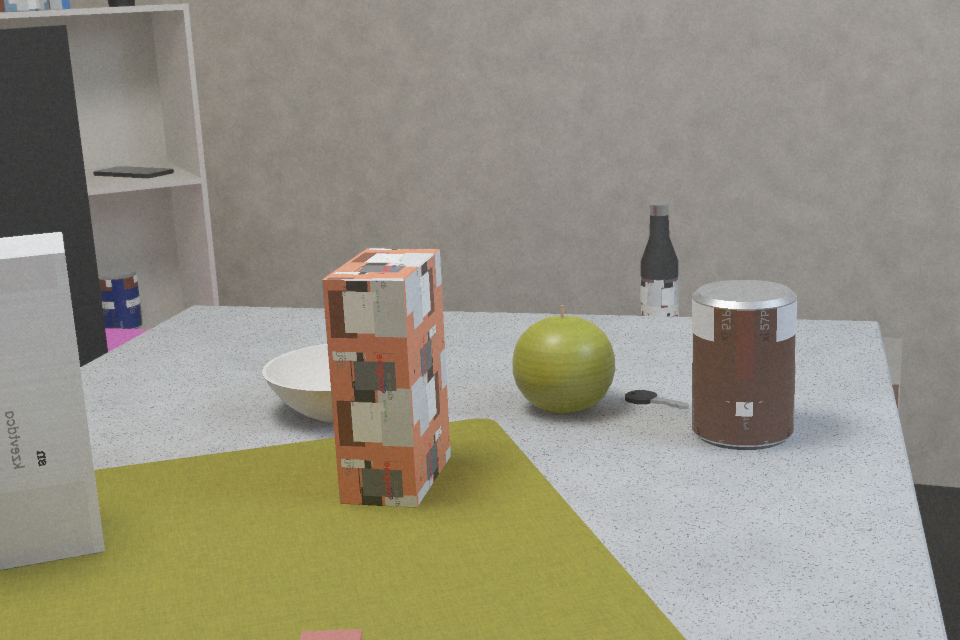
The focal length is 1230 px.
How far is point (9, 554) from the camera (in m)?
0.743
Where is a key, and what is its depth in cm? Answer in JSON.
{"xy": [652, 398], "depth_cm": 98.7}
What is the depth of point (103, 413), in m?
1.022
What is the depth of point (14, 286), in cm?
70.8
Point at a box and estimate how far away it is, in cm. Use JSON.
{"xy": [387, 375], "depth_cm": 78.6}
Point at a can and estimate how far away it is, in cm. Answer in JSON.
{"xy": [743, 363], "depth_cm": 86.0}
